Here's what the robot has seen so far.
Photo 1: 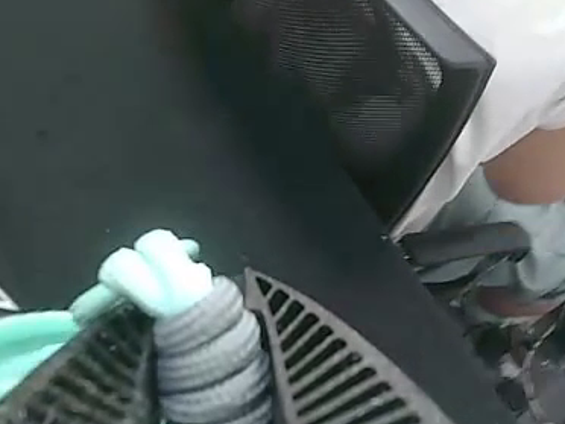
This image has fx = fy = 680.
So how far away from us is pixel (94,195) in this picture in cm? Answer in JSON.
{"value_cm": 43.2}
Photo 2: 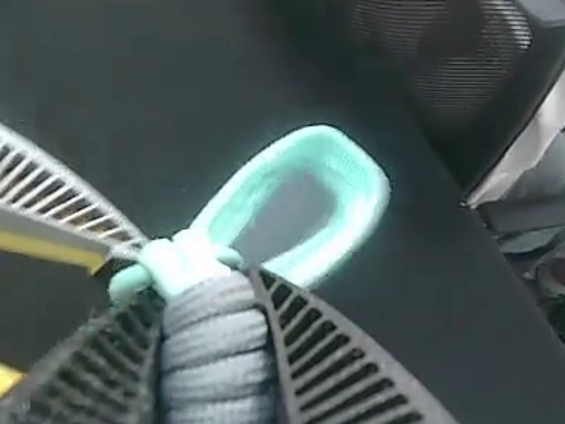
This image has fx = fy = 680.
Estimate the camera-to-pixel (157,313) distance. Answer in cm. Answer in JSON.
{"value_cm": 11.5}
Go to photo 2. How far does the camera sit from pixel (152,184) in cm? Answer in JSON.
{"value_cm": 42.9}
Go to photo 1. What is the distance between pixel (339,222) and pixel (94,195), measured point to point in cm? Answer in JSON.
{"value_cm": 18.4}
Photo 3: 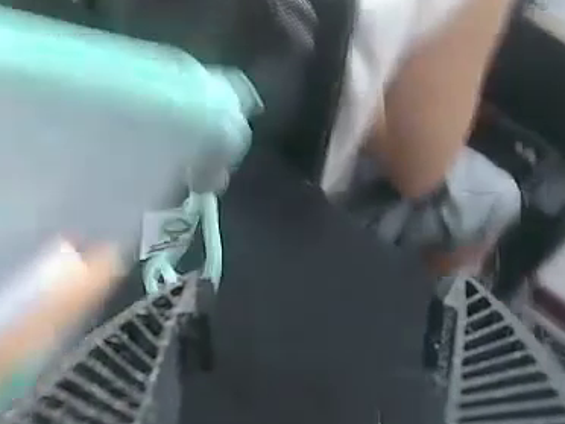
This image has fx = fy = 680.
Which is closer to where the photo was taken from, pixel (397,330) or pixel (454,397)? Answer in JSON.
{"value": "pixel (454,397)"}
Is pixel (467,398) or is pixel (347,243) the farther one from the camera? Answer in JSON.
{"value": "pixel (347,243)"}
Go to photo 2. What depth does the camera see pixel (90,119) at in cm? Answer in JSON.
{"value_cm": 43.3}
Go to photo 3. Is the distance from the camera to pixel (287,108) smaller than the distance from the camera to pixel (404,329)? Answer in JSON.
{"value": false}
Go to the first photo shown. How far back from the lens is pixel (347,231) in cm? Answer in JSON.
{"value_cm": 51.7}
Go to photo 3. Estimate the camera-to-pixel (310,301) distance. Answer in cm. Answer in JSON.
{"value_cm": 43.6}
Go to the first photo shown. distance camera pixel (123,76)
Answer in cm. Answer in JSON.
{"value_cm": 48.8}
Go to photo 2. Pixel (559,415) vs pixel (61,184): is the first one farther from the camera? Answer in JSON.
{"value": true}
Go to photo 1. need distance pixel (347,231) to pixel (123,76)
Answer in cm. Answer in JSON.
{"value_cm": 19.9}
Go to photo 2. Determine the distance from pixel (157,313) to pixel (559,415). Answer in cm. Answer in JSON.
{"value_cm": 43.0}
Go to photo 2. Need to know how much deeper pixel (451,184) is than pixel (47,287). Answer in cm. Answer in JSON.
{"value_cm": 16.1}
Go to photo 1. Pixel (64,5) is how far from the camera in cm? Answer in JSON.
{"value_cm": 49.5}
